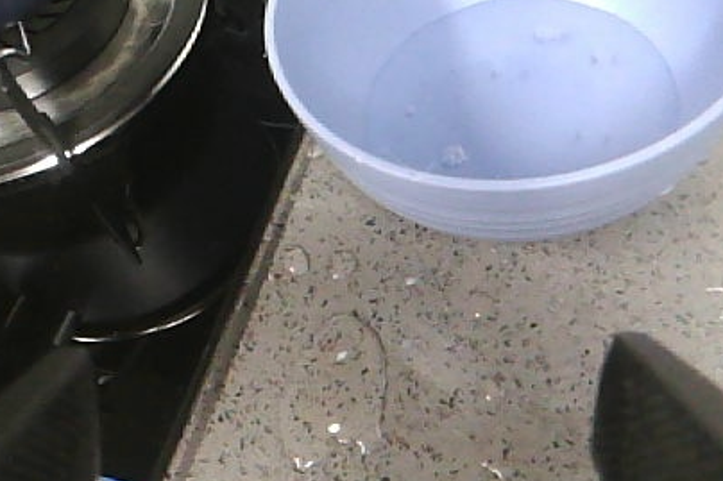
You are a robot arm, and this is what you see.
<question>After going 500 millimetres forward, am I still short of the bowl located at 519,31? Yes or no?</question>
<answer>no</answer>
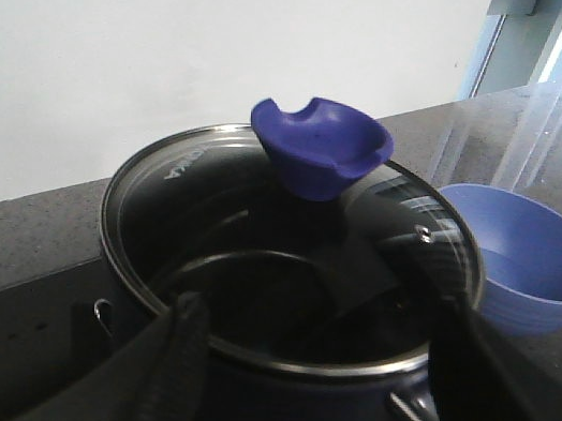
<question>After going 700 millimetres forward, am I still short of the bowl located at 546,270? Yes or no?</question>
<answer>no</answer>
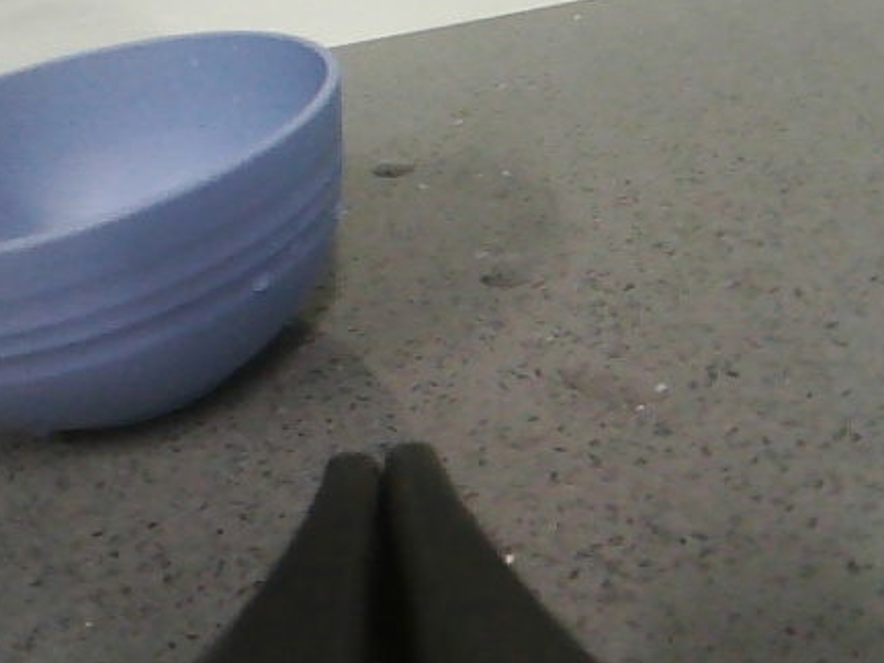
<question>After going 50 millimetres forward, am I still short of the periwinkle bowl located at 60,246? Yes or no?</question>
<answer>yes</answer>
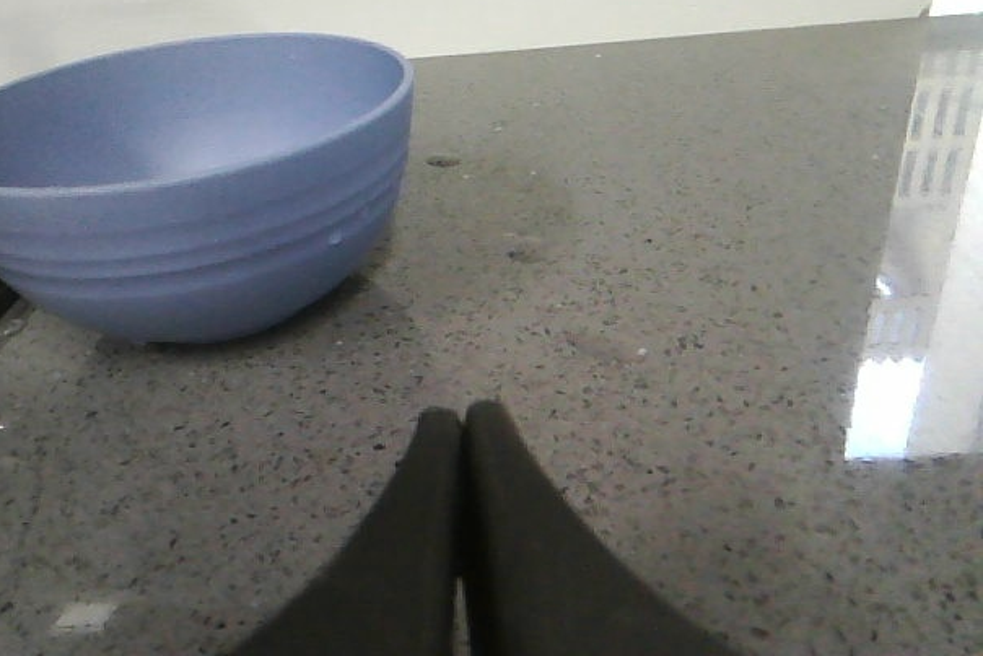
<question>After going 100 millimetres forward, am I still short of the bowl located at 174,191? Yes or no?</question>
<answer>no</answer>
